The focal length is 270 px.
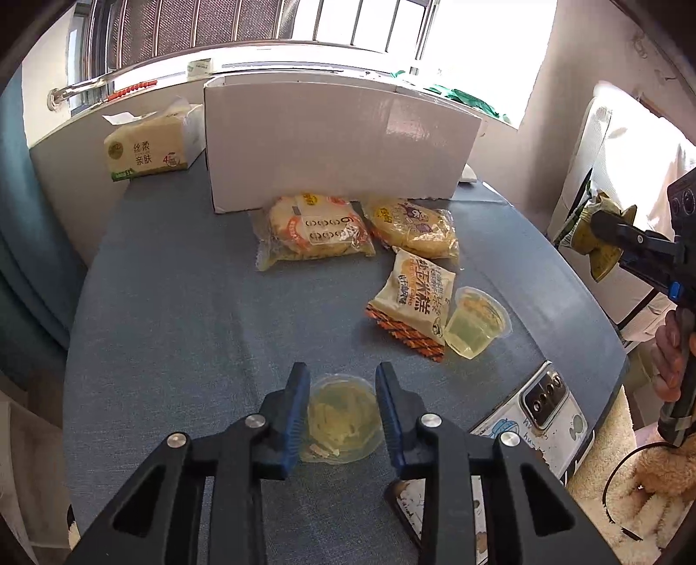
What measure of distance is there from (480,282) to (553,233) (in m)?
0.819

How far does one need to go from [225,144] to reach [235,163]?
20mm

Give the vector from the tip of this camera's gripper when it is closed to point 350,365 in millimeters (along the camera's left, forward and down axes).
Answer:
(-5, 20, 3)

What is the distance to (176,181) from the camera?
25.7 centimetres

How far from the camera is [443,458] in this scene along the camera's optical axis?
0.060 meters

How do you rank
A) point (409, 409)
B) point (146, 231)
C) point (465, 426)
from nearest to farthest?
point (409, 409), point (465, 426), point (146, 231)

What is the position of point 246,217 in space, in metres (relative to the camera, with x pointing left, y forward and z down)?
(0.087, 0.223, -0.076)

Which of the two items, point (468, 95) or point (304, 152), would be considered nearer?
point (304, 152)

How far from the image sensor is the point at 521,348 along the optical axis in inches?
7.04

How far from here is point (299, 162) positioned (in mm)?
211

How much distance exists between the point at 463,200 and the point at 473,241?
103mm

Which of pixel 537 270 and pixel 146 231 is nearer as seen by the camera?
pixel 146 231

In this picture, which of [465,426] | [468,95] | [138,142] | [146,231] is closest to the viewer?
[465,426]

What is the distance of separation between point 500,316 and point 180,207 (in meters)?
0.295

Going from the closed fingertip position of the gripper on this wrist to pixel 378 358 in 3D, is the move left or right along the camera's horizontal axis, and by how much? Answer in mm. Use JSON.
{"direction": "right", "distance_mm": 21}

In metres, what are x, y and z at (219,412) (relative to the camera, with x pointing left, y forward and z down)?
(0.065, 0.121, 0.058)

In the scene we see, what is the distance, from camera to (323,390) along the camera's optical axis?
0.128 meters

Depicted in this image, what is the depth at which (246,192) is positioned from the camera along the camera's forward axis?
217 mm

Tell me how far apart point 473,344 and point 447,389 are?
34 mm

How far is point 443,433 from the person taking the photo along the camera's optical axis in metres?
0.071

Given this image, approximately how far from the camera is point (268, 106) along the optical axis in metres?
0.161

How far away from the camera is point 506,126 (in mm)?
514

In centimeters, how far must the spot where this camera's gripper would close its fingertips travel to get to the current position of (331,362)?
2.1

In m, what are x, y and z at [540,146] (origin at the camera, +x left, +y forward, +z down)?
(-0.648, 0.585, -0.507)

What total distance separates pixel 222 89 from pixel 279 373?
203 mm

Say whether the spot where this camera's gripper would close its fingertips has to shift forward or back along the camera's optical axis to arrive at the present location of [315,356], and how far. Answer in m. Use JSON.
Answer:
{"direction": "forward", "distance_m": 0.021}

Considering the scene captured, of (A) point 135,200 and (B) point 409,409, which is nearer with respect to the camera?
(B) point 409,409
